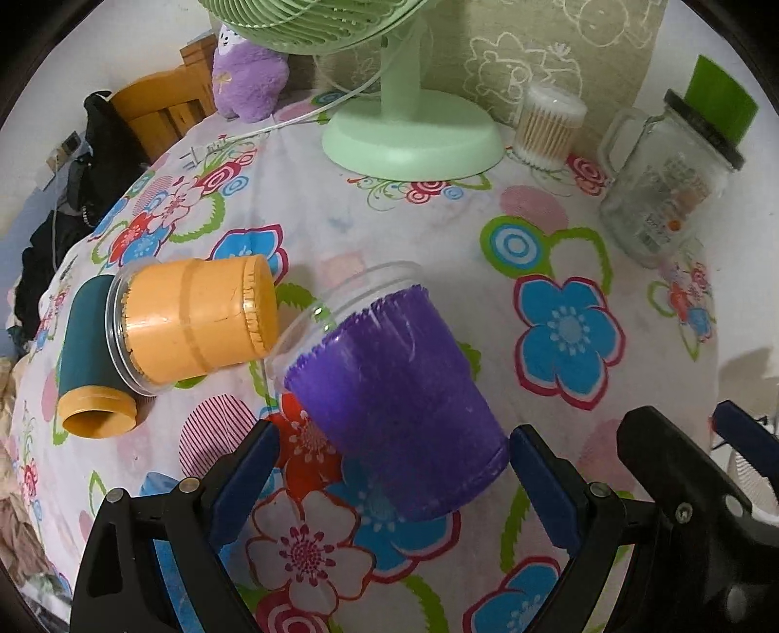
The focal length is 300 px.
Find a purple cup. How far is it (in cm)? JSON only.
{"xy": [371, 359], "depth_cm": 9.1}
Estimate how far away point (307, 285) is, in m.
0.177
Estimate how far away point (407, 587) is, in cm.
11.2
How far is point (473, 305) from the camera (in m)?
0.169
